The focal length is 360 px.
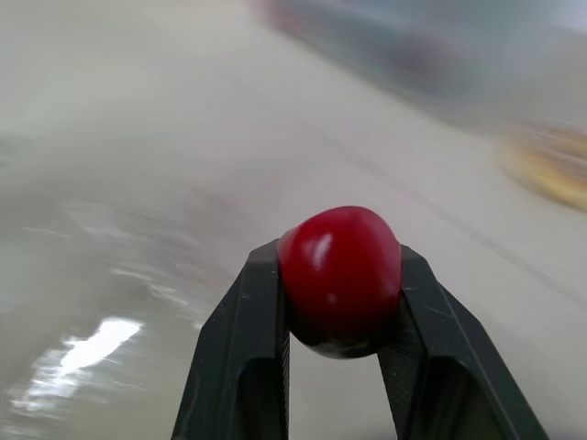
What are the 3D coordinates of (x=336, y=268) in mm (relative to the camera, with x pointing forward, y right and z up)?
(66, 8, -9)

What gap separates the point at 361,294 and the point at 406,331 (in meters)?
0.010

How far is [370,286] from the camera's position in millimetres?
66

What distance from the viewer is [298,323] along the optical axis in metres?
0.071

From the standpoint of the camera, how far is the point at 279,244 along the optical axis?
8.1cm

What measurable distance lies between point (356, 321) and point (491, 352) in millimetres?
23

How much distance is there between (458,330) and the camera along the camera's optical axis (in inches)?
2.38

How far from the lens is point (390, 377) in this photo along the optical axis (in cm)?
7.5

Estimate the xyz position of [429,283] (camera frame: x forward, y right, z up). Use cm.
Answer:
(7.0, 2.7, -1.2)

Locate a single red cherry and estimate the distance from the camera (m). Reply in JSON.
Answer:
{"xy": [341, 276], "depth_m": 0.066}

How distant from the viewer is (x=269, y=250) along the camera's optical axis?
0.081 meters

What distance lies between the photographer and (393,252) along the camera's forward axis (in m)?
0.071

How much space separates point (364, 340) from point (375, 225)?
0.023 m

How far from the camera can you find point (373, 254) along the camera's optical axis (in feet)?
0.220

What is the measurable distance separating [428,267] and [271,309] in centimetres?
3.5
